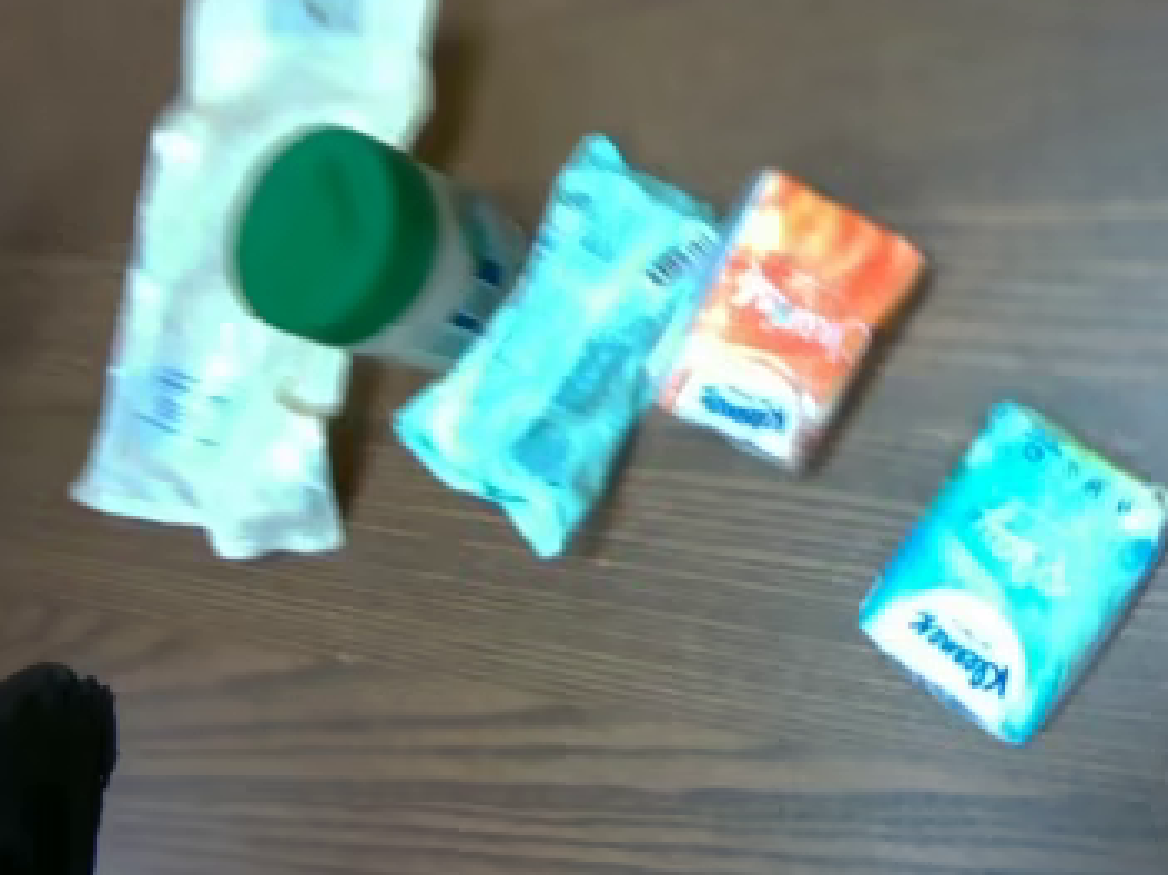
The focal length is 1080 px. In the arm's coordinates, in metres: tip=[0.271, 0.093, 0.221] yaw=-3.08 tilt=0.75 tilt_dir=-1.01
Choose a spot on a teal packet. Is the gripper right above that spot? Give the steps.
Teal packet: pixel (999, 597)
Where the gripper would land: (989, 624)
Gap right in the picture ≈ 0.002 m
Gap up in the picture ≈ 0.007 m
Picture right, in the arm's axes = (cos(yaw), sin(yaw)) = (cos(-3.08), sin(-3.08)) = (-0.998, -0.062)
Picture up, in the arm's axes = (-sin(yaw), cos(yaw)) = (0.062, -0.998)
Move = gap right * picture right + gap up * picture up = 0.002 * (-0.998, -0.062) + 0.007 * (0.062, -0.998) = (-0.002, -0.007) m
Goal = tip + move = (0.271, 0.093) + (-0.002, -0.007) = (0.269, 0.086) m
Distance to move = sqrt((-0.002)^2 + (-0.007)^2) = 0.007 m
Lined up (within 0.02 m)? 0.007 < 0.02, so yes
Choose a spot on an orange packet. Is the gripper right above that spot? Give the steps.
Orange packet: pixel (816, 274)
Where the gripper would land: (989, 624)
Gap right in the picture ≈ -0.041 m
Gap up in the picture ≈ 0.095 m
Picture right, in the arm's axes = (cos(yaw), sin(yaw)) = (cos(-3.08), sin(-3.08)) = (-0.998, -0.062)
Picture up, in the arm's axes = (-sin(yaw), cos(yaw)) = (0.062, -0.998)
Move = gap right * picture right + gap up * picture up = -0.041 * (-0.998, -0.062) + 0.095 * (0.062, -0.998) = (0.047, -0.092) m
Goal = tip + move = (0.271, 0.093) + (0.047, -0.092) = (0.318, 0.001) m
Distance to move = sqrt(0.047^2 + (-0.092)^2) = 0.103 m
Lined up (within 0.02 m)? 0.103 >= 0.02, so no
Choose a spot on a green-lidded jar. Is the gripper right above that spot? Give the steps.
Green-lidded jar: pixel (374, 251)
Where the gripper would land: (989, 624)
Gap right in the picture ≈ -0.161 m
Gap up in the picture ≈ 0.103 m
Picture right, in the arm's axes = (cos(yaw), sin(yaw)) = (cos(-3.08), sin(-3.08)) = (-0.998, -0.062)
Picture up, in the arm's axes = (-sin(yaw), cos(yaw)) = (0.062, -0.998)
Move = gap right * picture right + gap up * picture up = -0.161 * (-0.998, -0.062) + 0.103 * (0.062, -0.998) = (0.167, -0.093) m
Goal = tip + move = (0.271, 0.093) + (0.167, -0.093) = (0.438, 0.000) m
Distance to move = sqrt(0.167^2 + (-0.093)^2) = 0.191 m
Lined up (within 0.02 m)? 0.191 >= 0.02, so no
